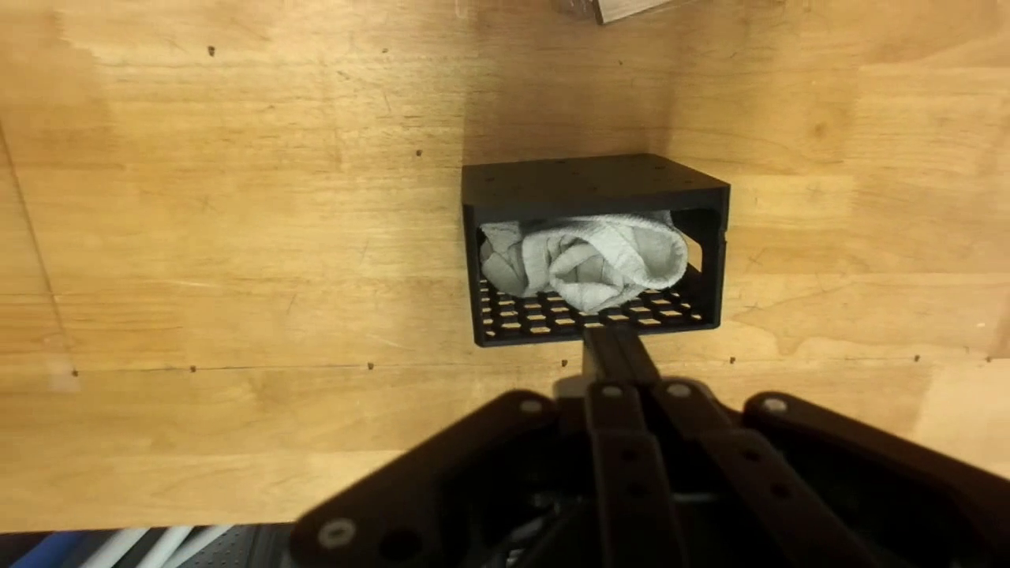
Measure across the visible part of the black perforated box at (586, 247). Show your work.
Real size ≈ 12.9 cm
Edge pixels: (466, 256), (723, 237)
Size in the image = √((723 − 466)² + (256 − 237)²) = 258 px
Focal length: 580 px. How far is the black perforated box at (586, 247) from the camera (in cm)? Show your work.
Depth = focal length × real size ÷ size in the image = 580 × 12.9 ÷ 258 = 29.0 cm
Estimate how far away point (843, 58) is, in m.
0.40
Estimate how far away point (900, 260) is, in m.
0.46
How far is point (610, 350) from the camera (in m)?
0.15
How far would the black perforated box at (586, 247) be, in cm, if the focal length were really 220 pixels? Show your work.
Depth = focal length × real size ÷ size in the image = 220 × 12.9 ÷ 258 = 11.0 cm
